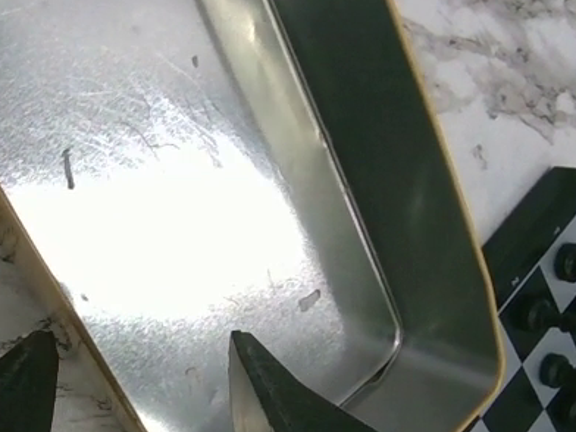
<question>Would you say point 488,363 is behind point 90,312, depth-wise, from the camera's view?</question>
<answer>yes</answer>
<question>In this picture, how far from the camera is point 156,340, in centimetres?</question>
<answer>roughly 20.2 centimetres</answer>
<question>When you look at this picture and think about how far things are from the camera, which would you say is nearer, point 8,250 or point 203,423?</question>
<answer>point 8,250</answer>
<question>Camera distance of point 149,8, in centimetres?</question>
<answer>roughly 19.1 centimetres</answer>
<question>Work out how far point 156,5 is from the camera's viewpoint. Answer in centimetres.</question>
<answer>roughly 19.3 centimetres</answer>
